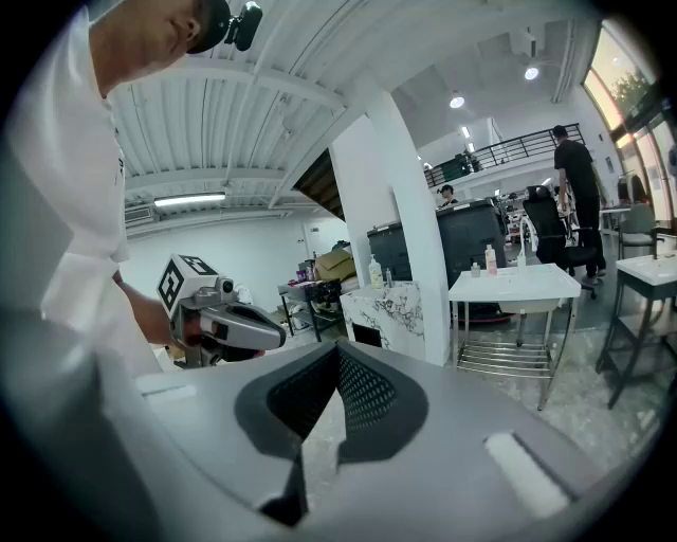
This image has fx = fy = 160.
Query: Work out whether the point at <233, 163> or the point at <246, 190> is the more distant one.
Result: The point at <246, 190> is the more distant one.
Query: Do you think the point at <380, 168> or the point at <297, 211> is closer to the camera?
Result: It looks like the point at <380, 168> is nearer.
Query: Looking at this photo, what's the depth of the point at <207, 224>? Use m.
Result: Roughly 3.2m.
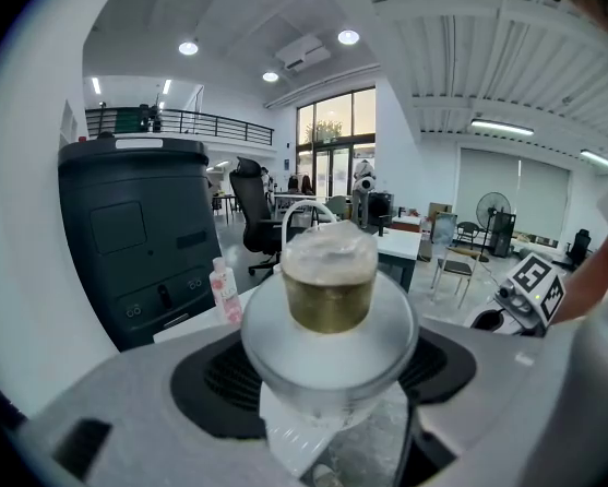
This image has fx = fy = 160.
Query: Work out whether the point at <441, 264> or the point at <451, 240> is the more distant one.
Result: The point at <451, 240> is the more distant one.
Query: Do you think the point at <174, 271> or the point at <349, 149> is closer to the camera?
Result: It looks like the point at <174, 271> is nearer.
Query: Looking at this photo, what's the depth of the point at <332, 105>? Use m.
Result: Roughly 4.8m.
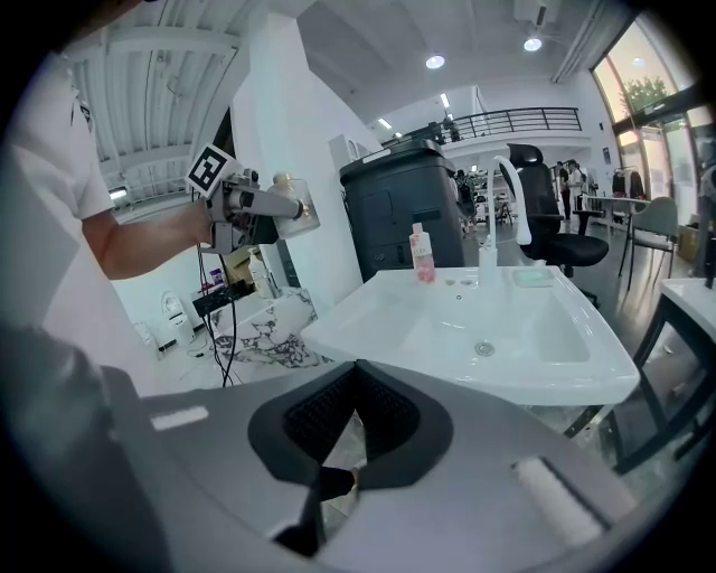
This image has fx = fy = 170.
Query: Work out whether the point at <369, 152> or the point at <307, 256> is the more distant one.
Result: The point at <369, 152> is the more distant one.
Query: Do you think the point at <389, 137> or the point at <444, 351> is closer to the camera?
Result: It looks like the point at <444, 351> is nearer.
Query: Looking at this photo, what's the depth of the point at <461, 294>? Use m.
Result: Roughly 0.5m.
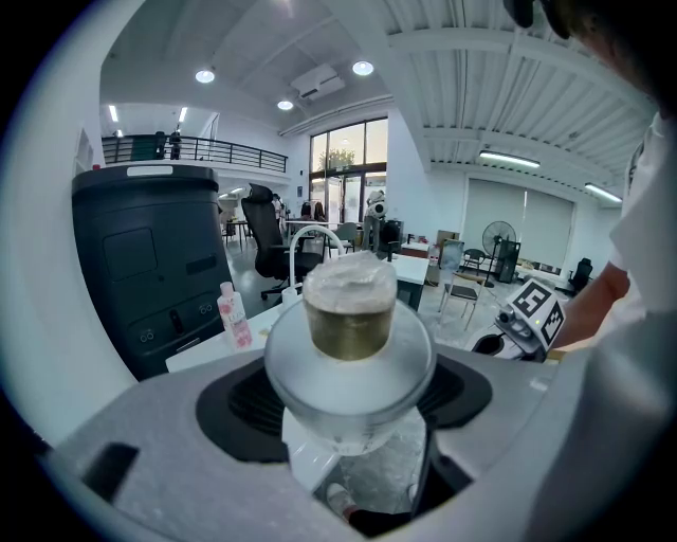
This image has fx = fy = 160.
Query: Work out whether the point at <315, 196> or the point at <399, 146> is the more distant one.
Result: The point at <315, 196> is the more distant one.
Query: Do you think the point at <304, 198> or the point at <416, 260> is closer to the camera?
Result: It looks like the point at <416, 260> is nearer.
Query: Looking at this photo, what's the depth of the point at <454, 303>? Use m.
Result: Roughly 2.2m.
